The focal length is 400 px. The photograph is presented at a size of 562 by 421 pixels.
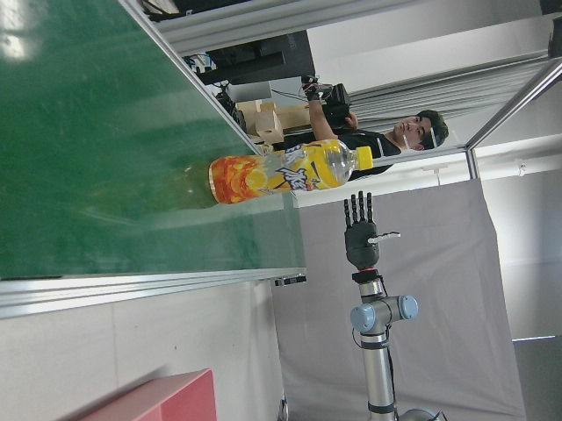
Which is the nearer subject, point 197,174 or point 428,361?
point 197,174

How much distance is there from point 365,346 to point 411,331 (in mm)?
514

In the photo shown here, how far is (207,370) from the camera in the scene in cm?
70.1

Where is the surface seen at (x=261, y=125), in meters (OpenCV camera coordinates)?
(-0.101, -0.401, 1.922)

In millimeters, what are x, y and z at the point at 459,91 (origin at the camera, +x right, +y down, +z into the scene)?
(1170, -785, 2675)

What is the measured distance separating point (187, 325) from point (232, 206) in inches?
14.96

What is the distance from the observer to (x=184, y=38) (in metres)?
0.65

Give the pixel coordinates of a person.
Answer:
(386, 135)

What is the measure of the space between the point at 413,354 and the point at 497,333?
0.33m

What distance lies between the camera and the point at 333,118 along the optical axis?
7.047ft

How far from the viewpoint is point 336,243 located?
5.637ft

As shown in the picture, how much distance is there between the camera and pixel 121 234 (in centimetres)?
30.7

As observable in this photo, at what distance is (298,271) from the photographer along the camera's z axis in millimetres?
1261

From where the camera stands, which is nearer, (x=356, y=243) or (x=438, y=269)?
(x=356, y=243)

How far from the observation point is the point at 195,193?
477 mm

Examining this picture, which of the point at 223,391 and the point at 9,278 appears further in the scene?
the point at 223,391

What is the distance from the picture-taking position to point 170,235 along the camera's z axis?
0.39 meters

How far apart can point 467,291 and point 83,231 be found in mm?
1623
